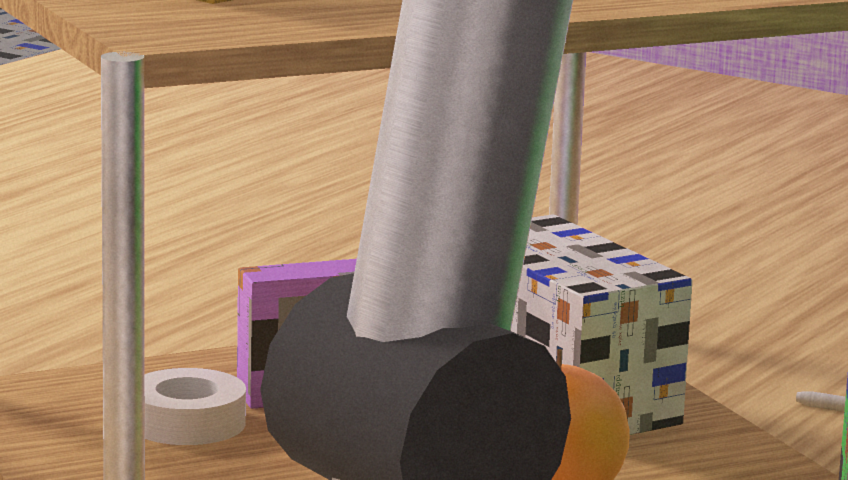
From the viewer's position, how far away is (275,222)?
1.68 metres

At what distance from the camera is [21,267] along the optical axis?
5.141 ft

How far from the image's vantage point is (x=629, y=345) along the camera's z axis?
127.5 cm

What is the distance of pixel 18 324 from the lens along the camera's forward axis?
1.47 m

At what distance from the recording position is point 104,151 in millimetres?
1003

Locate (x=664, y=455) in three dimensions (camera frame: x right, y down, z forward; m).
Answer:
(0.120, 0.107, 1.268)

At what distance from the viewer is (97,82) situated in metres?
2.03

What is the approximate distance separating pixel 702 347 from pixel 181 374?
32.7 centimetres

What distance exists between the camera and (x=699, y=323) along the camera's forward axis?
1505mm

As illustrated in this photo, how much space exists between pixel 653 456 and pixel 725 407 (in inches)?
3.31

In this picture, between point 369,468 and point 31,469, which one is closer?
point 369,468

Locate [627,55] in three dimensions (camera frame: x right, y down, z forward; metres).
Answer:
(0.173, -0.157, 2.164)

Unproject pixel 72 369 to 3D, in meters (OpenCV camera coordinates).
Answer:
(-0.187, 0.069, 1.359)

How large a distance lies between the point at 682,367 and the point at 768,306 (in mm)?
255

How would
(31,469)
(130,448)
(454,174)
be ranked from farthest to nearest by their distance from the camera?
1. (31,469)
2. (130,448)
3. (454,174)

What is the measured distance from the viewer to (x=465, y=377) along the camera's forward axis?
0.85 m

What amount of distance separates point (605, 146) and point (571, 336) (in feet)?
2.08

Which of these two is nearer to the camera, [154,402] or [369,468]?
[369,468]

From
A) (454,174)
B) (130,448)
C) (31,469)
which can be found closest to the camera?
(454,174)

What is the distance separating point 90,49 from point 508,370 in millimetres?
265

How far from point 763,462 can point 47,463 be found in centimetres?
35.2

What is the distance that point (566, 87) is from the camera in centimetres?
144.3
